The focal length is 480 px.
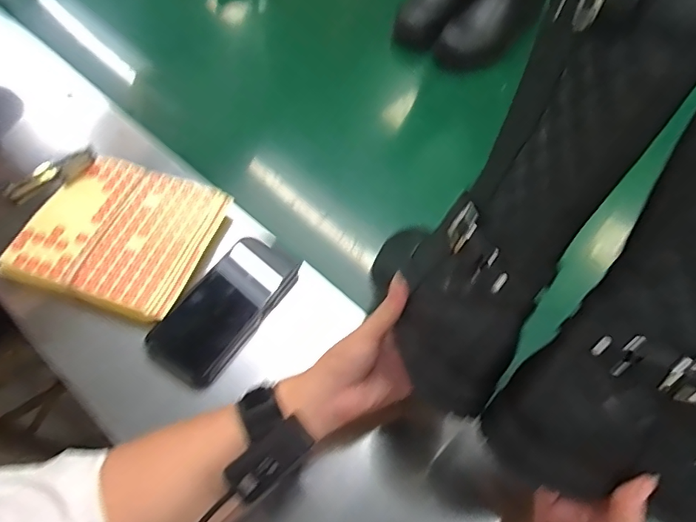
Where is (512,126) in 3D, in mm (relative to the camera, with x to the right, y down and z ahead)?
(123, -101, 357)

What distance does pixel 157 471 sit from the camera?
37.9 centimetres

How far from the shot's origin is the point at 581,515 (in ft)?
1.188

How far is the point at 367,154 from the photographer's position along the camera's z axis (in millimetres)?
2133

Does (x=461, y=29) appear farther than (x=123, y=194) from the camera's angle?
Yes

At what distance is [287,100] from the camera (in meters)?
1.951

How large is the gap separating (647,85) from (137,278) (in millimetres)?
466

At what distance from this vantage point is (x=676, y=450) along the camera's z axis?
0.304 metres

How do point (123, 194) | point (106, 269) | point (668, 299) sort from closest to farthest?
point (668, 299) < point (106, 269) < point (123, 194)

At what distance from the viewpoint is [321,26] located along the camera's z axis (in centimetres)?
179.4

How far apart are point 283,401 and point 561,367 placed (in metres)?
0.217

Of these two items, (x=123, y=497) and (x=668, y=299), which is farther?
(x=123, y=497)

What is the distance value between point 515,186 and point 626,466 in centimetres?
19.8

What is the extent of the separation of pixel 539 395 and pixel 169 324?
1.165 feet

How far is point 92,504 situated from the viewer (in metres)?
0.362

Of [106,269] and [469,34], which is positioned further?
[469,34]

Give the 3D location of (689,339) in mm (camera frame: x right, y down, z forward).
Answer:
(204, 47, 280)

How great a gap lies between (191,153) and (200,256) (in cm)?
161.6

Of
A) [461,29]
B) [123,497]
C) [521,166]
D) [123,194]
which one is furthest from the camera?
[461,29]

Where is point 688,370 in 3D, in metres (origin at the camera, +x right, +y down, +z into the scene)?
(0.198, 0.063, 0.273)

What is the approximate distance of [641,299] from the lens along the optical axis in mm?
278

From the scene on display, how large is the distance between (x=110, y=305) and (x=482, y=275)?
37.0cm

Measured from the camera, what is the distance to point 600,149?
0.270 meters
